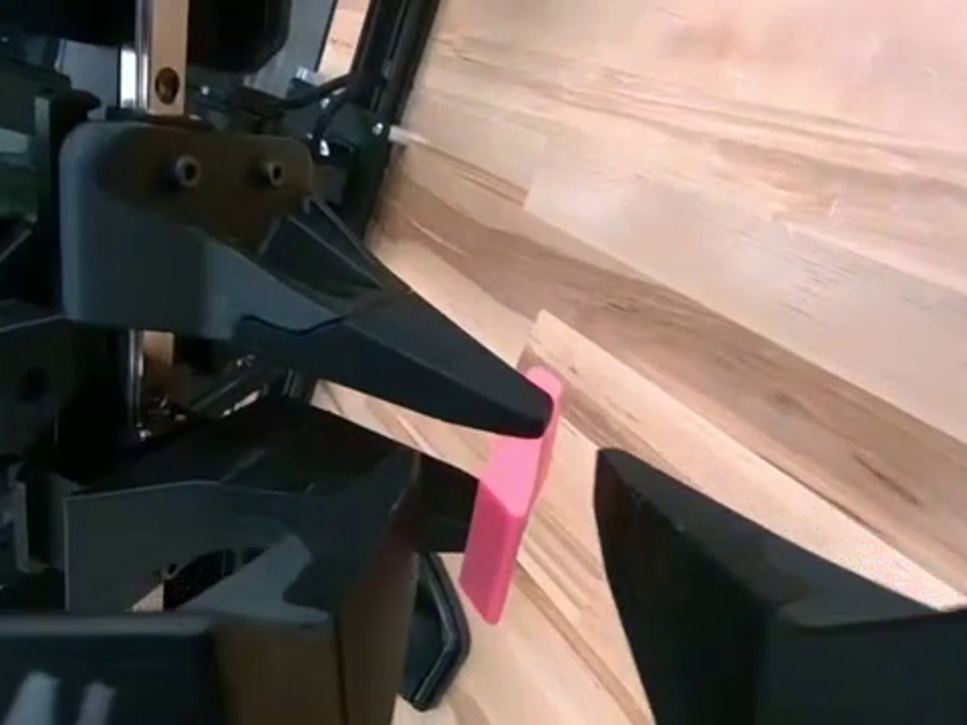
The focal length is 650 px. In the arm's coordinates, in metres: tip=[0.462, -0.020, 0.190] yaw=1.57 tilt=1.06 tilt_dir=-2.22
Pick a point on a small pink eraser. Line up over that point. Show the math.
Small pink eraser: at (514, 474)
Spot straight below the gripper: (944, 479)
Gap right in the picture ≈ -0.009 m
Gap up in the picture ≈ -0.001 m
Picture right, in the arm's axes = (cos(yaw), sin(yaw)) = (cos(1.57), sin(1.57)) = (0.001, 1.000)
Picture up, in the arm's axes = (-sin(yaw), cos(yaw)) = (-1.000, 0.001)
Move = gap right × picture right + gap up × picture up = -0.009 × (0.001, 1.000) + (-0.001) × (-1.000, 0.001) = (0.001, -0.009) m
Target = tip + move = (0.462, -0.020) + (0.001, -0.009) = (0.463, -0.029) m
Length of the move = √(0.001² + (-0.009)²) = 0.009 m
Lined up before the move (within 0.02 m)? 0.009 < 0.02, so yes
